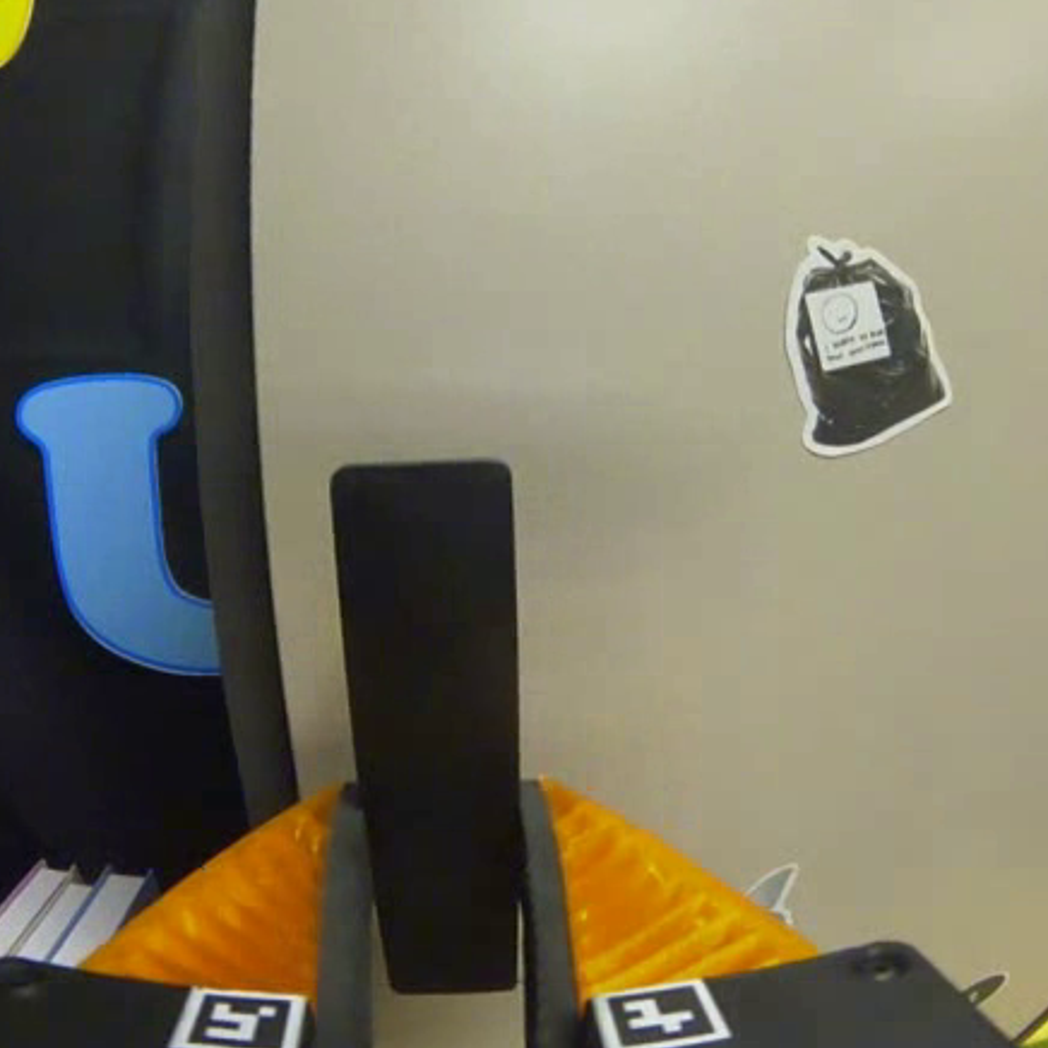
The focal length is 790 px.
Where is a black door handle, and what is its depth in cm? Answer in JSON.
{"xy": [426, 715], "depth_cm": 13.2}
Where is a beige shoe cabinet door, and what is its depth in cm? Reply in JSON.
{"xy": [770, 284], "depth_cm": 15.4}
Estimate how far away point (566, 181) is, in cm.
15.2
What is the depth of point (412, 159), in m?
0.150
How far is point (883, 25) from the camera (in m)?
0.147
